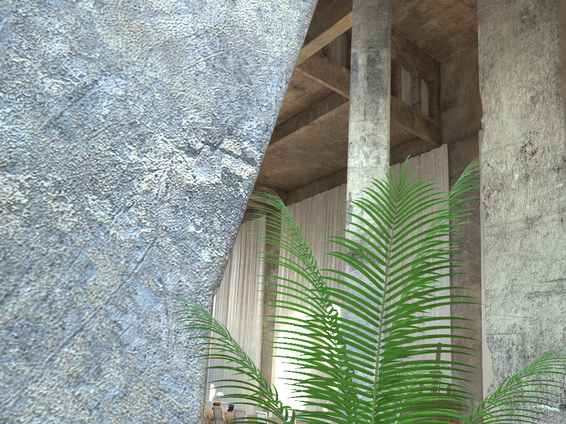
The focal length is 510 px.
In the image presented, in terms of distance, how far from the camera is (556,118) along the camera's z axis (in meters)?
3.70

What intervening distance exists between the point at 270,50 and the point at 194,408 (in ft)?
3.67

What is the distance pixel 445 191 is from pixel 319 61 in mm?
5105

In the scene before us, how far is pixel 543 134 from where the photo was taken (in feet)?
12.3

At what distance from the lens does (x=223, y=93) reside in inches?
60.4

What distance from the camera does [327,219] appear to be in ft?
60.3

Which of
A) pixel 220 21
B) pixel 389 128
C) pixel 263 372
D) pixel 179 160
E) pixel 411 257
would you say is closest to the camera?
pixel 179 160

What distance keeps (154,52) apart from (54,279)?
2.20 ft

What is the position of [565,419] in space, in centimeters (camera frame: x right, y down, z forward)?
(177, 129, 305)

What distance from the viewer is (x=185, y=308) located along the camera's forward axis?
4.22ft

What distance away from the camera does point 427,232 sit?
601 millimetres

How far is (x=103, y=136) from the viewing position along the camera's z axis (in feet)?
4.16

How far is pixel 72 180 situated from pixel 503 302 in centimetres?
325

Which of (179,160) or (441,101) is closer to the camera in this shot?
(179,160)

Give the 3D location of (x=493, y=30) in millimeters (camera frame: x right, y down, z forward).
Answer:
(1697, -1442, 4355)

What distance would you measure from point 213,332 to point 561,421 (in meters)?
20.6

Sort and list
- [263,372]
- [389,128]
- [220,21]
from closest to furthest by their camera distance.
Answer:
1. [220,21]
2. [389,128]
3. [263,372]

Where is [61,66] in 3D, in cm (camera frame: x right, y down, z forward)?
(-52, -34, 125)

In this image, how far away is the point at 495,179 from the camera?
3.95 m

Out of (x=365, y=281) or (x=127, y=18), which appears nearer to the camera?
(x=127, y=18)

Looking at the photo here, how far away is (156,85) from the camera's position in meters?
1.40

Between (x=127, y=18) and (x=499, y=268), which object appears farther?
(x=499, y=268)

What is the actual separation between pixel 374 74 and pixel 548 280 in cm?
213
